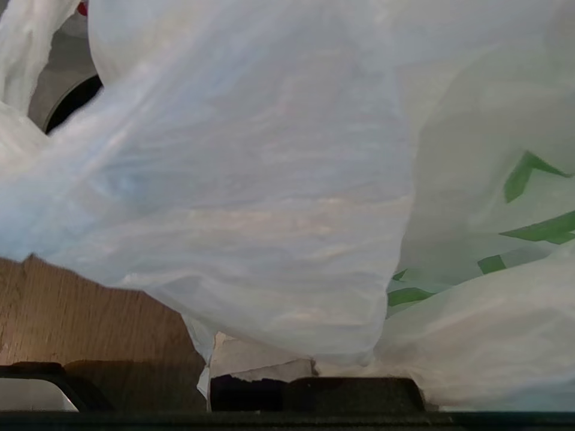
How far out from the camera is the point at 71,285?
2.155 ft

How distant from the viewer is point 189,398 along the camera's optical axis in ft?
2.008

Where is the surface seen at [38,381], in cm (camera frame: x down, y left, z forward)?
(18.3, 27.6, 40.3)

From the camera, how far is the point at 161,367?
624mm

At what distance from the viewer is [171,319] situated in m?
0.651

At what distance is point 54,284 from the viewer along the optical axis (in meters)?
0.655

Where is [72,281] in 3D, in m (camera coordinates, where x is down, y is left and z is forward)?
(0.117, 0.386, 0.661)

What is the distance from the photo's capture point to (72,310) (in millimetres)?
642

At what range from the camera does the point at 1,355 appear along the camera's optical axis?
0.608m

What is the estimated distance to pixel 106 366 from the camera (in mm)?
616

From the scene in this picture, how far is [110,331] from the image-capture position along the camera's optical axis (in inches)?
25.01

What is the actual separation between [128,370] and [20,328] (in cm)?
20.4

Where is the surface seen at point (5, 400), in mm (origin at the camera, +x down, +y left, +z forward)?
(201, 307, 393)
